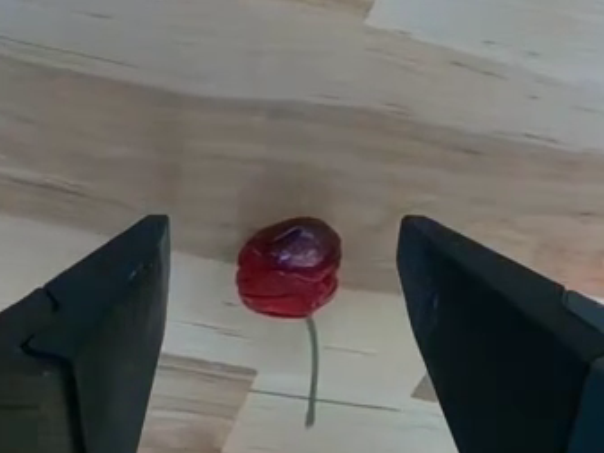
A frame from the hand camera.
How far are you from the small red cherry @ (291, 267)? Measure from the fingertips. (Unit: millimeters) I estimate 5 millimeters.
